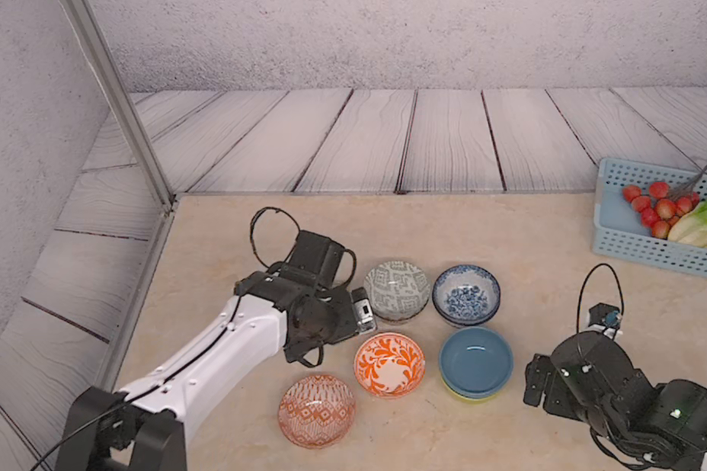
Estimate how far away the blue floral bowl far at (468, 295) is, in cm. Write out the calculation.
Edges: (433, 295), (502, 295)
Actual span ~ 12.2 cm
Span in pixels = 502 - 433 = 69 px
Focal length ~ 580 px
Depth = focal length * actual span / span in pixels = 580 * 12.2 / 69 = 102.6 cm
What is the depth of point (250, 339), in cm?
56.3
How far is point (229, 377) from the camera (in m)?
0.538
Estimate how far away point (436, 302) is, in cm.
99.4
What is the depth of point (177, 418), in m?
0.462
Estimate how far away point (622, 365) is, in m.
0.588
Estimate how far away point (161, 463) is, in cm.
43.1
